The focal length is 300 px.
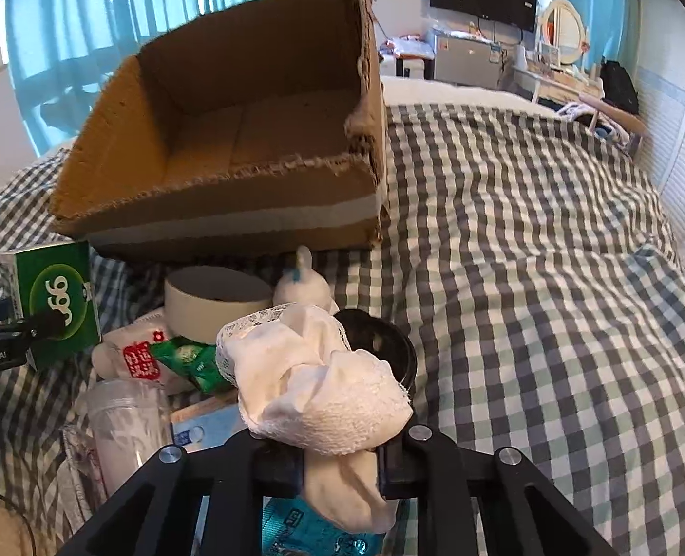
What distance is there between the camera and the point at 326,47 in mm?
241

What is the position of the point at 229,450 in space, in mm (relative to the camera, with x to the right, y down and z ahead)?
(-31, 46, 67)

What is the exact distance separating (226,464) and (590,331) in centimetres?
18.4

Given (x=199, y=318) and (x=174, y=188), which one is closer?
(x=174, y=188)

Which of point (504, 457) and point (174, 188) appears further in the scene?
point (174, 188)

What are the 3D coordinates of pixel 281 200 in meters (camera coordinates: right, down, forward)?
(-0.032, -0.041, 0.151)

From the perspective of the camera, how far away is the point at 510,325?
0.154 m

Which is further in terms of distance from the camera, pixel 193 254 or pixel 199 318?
pixel 193 254

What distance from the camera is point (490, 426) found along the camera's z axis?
121 mm

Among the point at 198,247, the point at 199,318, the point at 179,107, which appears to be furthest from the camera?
the point at 179,107

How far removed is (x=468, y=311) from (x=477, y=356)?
0.030 meters

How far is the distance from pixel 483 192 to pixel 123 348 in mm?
322

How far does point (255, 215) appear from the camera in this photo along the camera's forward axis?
0.548 ft

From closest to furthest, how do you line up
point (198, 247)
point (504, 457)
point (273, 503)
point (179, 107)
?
point (504, 457), point (273, 503), point (198, 247), point (179, 107)

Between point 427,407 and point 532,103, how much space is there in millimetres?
544

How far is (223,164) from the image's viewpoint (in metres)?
0.300

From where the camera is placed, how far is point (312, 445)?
0.069 metres

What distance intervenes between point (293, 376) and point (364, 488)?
0.126ft

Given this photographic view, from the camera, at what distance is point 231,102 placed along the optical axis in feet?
1.020

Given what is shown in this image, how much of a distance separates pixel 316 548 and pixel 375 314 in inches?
6.35

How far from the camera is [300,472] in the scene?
6.9 cm

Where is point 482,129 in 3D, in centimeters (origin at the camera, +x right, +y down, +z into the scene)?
(14.6, -15.9, 26.4)

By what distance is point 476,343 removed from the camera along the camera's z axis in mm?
155
